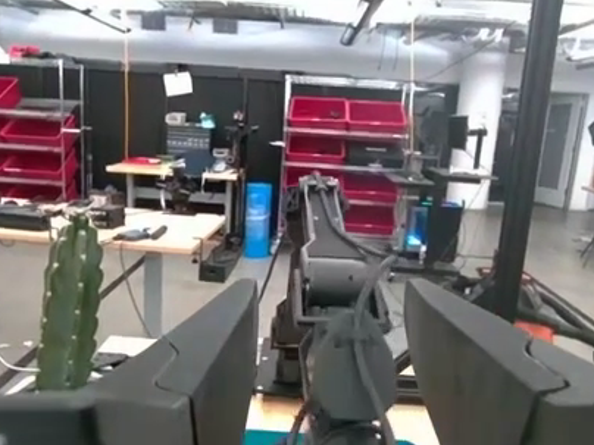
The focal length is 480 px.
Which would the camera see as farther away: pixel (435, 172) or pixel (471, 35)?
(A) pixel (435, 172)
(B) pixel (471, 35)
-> (B)
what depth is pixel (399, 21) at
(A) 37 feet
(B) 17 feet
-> (B)
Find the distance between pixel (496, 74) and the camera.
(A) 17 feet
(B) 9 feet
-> (A)
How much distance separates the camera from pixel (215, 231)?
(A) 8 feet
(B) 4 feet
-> (A)
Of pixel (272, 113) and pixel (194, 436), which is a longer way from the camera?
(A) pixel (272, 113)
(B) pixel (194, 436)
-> (A)
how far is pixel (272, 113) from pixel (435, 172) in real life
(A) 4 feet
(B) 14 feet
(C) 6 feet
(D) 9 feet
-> (C)
